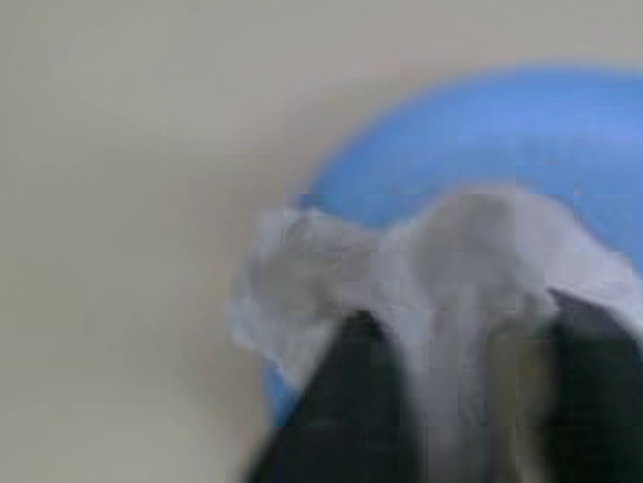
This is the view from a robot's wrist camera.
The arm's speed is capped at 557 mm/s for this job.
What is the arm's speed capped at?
557 mm/s
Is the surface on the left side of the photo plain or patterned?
Plain
Length of the straight line joining the point at <447, 209> and the crumpled white tissue at <436, 273>? Use a full sentence.
Taking depth into account, the point at <447, 209> and the crumpled white tissue at <436, 273> are 0.011 metres apart.
Need to know the nearer one: the point at <396, 407> or the point at <340, 296>. Use a full sentence.
In the depth comparison of the point at <396, 407> and the point at <340, 296>, the closer one is the point at <396, 407>.
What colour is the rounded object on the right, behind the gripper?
The rounded object is blue.
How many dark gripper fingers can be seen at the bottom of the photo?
Two
